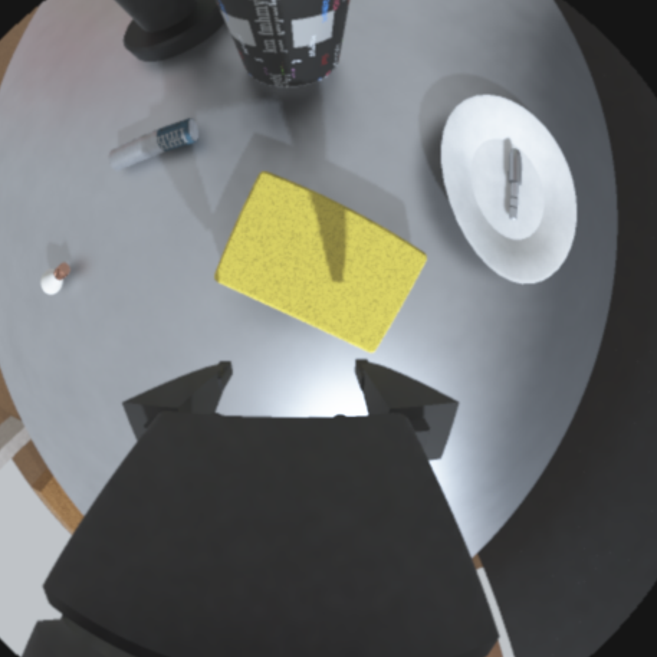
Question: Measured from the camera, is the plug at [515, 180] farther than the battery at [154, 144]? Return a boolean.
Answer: true

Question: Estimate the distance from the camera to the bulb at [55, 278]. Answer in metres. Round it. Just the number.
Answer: 0.13

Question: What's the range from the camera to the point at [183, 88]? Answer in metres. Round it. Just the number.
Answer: 0.11

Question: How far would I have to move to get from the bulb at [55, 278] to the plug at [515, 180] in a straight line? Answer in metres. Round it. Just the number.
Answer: 0.36

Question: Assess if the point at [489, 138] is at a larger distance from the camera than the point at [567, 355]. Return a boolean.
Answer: false

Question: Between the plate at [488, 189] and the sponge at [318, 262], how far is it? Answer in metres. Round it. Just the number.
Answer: 0.14

